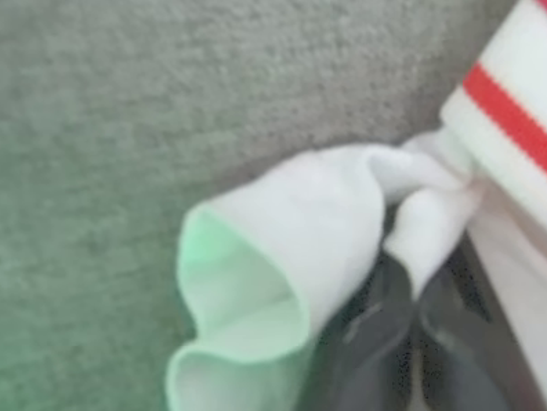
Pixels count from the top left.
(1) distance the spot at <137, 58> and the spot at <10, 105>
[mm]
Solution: 14 millimeters
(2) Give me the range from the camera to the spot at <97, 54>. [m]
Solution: 0.080 meters
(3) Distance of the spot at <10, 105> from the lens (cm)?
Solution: 7.9 centimeters
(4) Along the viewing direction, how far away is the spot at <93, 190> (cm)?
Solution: 8.2 centimeters
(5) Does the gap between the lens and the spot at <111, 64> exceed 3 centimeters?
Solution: yes
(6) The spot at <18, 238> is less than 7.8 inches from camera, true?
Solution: yes
